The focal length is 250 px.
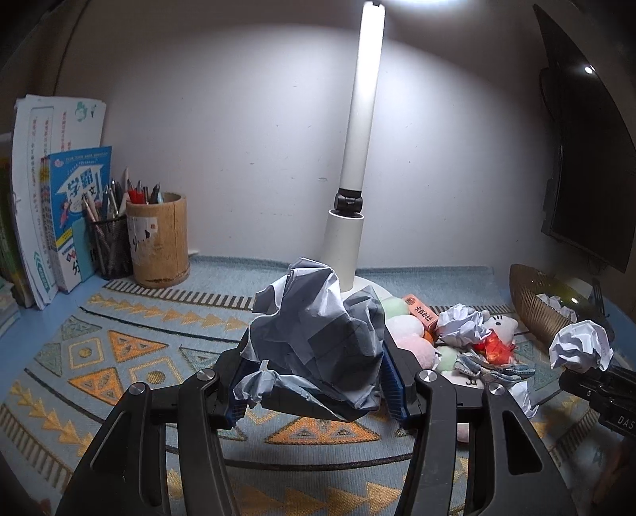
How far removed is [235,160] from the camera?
0.33 meters

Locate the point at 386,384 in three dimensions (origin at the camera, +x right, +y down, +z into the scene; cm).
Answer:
(2.8, 4.8, 8.6)

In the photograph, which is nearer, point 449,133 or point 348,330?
point 348,330

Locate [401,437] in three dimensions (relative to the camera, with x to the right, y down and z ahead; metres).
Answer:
(0.067, 0.135, 0.147)

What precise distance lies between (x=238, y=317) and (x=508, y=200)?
0.52m

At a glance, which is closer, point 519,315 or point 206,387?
point 206,387

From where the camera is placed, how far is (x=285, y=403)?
0.272 feet

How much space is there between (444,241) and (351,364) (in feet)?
1.26

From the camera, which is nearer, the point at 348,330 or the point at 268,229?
the point at 348,330

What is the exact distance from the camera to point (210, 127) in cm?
30.2

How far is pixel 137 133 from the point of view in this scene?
28.6 centimetres

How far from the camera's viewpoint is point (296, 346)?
9.1 centimetres

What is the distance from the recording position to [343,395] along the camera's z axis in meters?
0.09

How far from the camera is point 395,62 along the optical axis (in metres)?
0.27

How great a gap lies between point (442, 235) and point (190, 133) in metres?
0.45

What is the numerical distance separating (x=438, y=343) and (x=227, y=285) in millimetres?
285

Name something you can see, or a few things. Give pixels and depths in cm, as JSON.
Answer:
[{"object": "plain white wall", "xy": [238, 139], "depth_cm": 31.4}]

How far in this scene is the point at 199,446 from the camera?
4.5 cm
